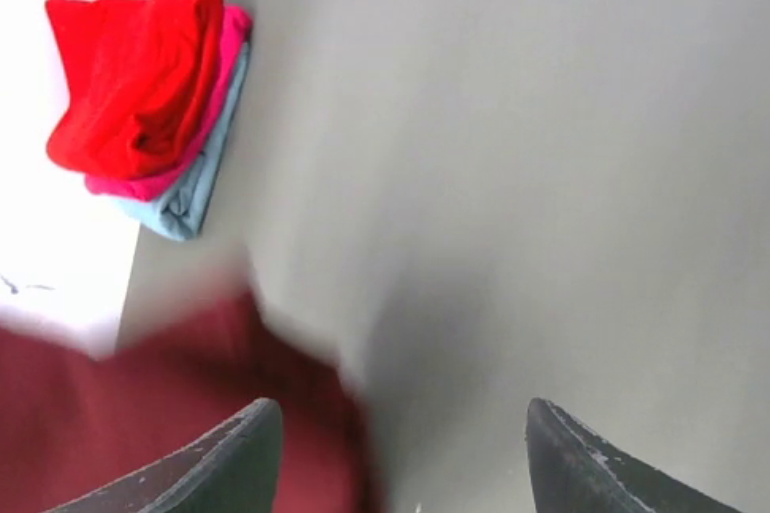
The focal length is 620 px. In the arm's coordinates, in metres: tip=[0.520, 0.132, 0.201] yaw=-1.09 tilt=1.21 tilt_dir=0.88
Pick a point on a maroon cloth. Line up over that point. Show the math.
Maroon cloth: pixel (26, 425)
Where the gripper would land: (691, 421)
Gap right in the image ≈ -0.212 m
Gap up in the image ≈ -0.004 m
Image right, in the arm's axes = (cos(yaw), sin(yaw)) = (cos(-1.09), sin(-1.09)) = (0.462, -0.887)
Image up, in the arm's axes = (-sin(yaw), cos(yaw)) = (0.887, 0.462)
Move = gap right × image right + gap up × image up = -0.212 × (0.462, -0.887) + (-0.004) × (0.887, 0.462) = (-0.101, 0.186) m
Target = tip + move = (0.520, 0.132) + (-0.101, 0.186) = (0.419, 0.318) m
Distance to move = √((-0.101)² + 0.186²) = 0.212 m
Lined up to begin with (within 0.02 m)? 0.212 ≥ 0.02, so no
